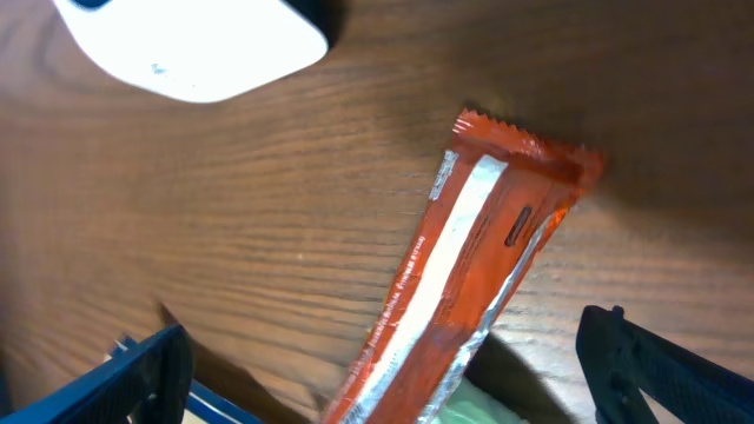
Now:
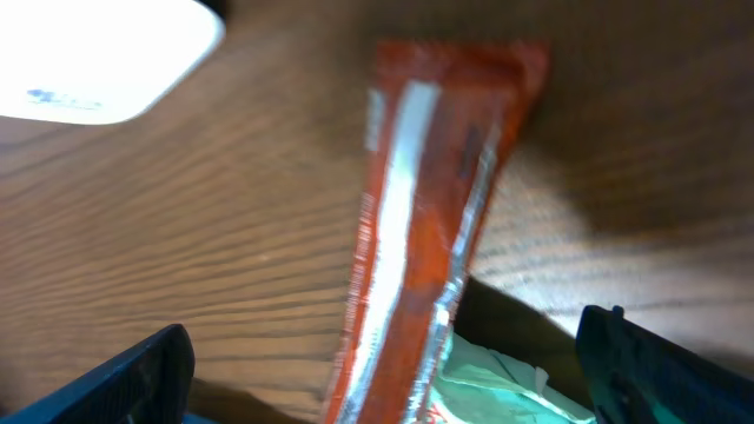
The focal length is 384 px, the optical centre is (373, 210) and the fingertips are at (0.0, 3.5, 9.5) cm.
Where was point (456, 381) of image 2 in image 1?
[455, 413]
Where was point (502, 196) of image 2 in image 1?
[532, 265]
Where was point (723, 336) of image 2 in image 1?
out of view
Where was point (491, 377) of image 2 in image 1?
[483, 417]
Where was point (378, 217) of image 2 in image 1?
[425, 257]
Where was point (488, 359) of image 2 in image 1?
[483, 402]
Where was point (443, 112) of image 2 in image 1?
[506, 187]
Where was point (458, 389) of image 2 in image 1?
[455, 420]
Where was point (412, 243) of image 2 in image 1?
[451, 288]
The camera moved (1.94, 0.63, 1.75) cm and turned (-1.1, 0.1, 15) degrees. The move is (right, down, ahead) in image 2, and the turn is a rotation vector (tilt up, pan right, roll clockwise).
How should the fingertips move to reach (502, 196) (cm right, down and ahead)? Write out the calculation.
Same point in image 1: (532, 265)
Lens distortion: small
With the camera's turn undone = (532, 265) rotated by (1.1, -0.1, -15) degrees = (539, 215)
Disparity in x = 539 - 502 = 37 px
Pixels from centre = 539 - 373 = 166 px
Depth = (focal length * move right - pixels from centre * move ahead) / disparity = (384 * 1.94 - 166 * 1.75) / 37 = (744.96 - 290.5) / 37 = 454.46 / 37 = 12.3 cm
Right of the camera = (x - centre x) * depth / focal length = (502 - 373) * 12.3 / 384 = 4.1 cm
Down from the camera = (y - centre y) * depth / focal length = (196 - 210) * 12.3 / 384 = -0.4 cm
From the fingertips = (right, down, depth) - fingertips = (4.1, -0.4, 12.3) - (0.0, 3.5, 9.5) = (4.1, -3.9, 2.8) cm
Between the fingers? no
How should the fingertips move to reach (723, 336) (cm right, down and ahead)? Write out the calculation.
Same point in image 1: out of view, so can't triangulate
Depth by eye: about 10.6 cm
Right of the camera = (x - centre x) * depth / focal length = (723 - 373) * 10.6 / 384 = 9.7 cm
Down from the camera = (y - centre y) * depth / focal length = (336 - 210) * 10.6 / 384 = 3.5 cm
From the fingertips = (right, down, depth) - fingertips = (9.7, 3.5, 10.6) - (0.0, 3.5, 9.5) = (9.7, 0.0, 1.1) cm
Between the fingers? no
